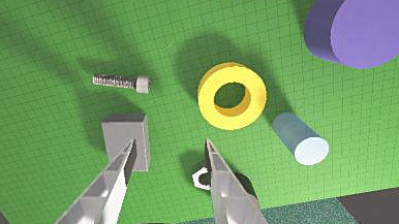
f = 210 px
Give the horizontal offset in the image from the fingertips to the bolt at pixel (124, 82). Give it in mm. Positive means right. -40
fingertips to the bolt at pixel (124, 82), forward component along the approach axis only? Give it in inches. 1.1
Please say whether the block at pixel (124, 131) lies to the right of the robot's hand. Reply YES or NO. NO
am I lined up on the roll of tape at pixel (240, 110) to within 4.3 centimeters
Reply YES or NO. NO
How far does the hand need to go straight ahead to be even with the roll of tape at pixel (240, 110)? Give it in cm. 2.4
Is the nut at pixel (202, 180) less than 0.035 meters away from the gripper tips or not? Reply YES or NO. NO
